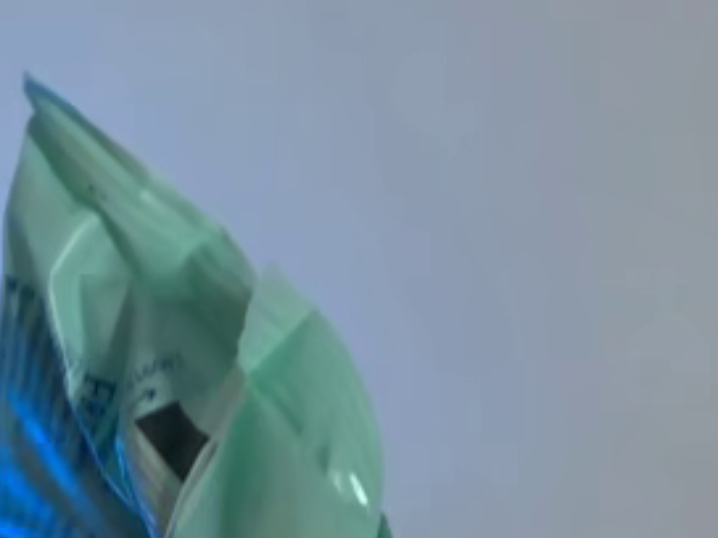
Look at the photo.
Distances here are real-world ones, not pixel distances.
- line length the spot at (444, 423) to the spot at (661, 433): 6 centimeters.
- the spot at (463, 383) camera distance: 22 centimeters.
- the spot at (661, 433) distance to camera: 24 centimeters.
- the spot at (120, 214)-the spot at (444, 423) closer to camera: The spot at (120, 214).
- viewer distance to the spot at (576, 491): 25 centimeters.
- Euclidean the spot at (658, 412)–the spot at (120, 214): 18 centimeters.
- depth to the spot at (658, 412): 24 centimeters.
- the spot at (402, 478) to the spot at (576, 491) straight line: 5 centimeters.
